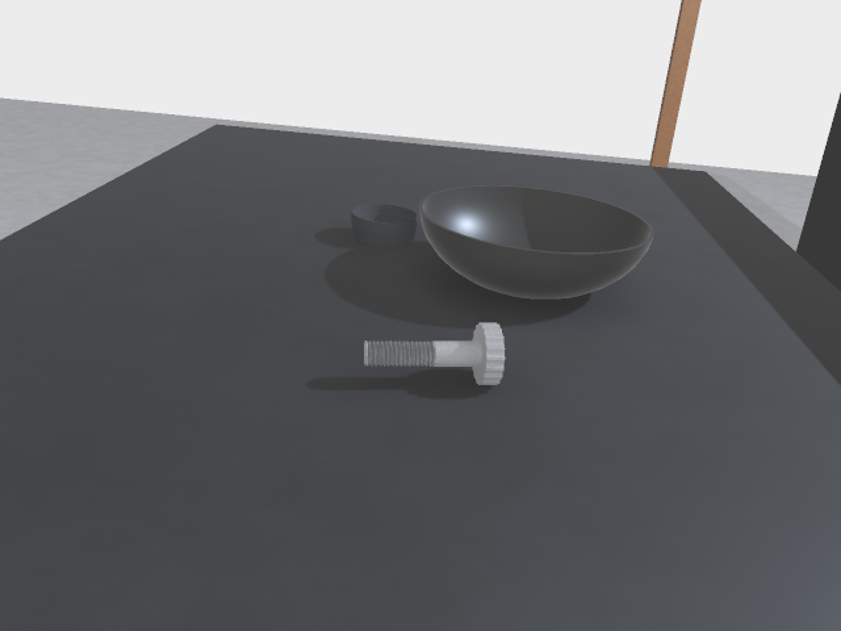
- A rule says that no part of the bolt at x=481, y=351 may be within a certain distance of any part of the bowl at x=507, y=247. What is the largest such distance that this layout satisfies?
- 0.086 metres.
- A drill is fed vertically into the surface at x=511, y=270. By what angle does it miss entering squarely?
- 63°.
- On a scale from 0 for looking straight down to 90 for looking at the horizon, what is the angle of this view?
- 67°.
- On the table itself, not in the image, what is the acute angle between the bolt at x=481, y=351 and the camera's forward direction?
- 79°.
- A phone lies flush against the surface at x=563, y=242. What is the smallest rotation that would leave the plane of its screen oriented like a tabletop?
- 41°.
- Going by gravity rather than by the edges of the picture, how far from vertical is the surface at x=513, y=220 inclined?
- 37°.
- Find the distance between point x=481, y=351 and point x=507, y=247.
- 0.113 metres.
